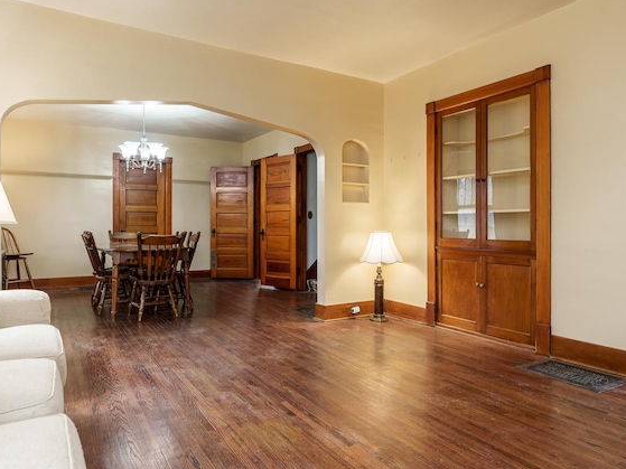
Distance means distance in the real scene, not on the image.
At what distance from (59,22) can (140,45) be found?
603 mm

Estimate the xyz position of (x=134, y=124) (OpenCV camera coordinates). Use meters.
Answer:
(-3.03, -1.86, 6.89)

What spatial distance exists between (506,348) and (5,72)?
4.60 meters

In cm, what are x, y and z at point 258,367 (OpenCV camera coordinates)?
(-41, 99, 303)

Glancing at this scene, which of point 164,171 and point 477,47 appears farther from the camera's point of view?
point 164,171

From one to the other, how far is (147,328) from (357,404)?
2.66 m

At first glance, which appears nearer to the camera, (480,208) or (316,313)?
(480,208)

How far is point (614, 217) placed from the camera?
2999mm

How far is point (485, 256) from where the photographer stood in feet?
12.8

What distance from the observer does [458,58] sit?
13.6 feet

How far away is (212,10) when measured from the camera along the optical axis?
10.7ft

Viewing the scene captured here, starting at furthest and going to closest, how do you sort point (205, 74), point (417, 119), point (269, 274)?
point (269, 274) > point (417, 119) > point (205, 74)

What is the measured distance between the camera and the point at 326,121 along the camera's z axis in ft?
15.2

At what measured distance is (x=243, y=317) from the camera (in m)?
4.72

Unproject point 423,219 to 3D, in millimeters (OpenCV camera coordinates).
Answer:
(1214, -159, 4496)

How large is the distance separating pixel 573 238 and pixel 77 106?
6330 mm

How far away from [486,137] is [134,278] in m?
4.07

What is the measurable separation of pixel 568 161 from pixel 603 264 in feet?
2.72

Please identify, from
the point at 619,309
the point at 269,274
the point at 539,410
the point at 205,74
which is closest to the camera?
the point at 539,410

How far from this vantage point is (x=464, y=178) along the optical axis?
417cm

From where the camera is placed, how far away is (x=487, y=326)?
12.7ft

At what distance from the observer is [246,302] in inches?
222

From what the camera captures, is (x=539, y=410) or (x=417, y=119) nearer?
(x=539, y=410)
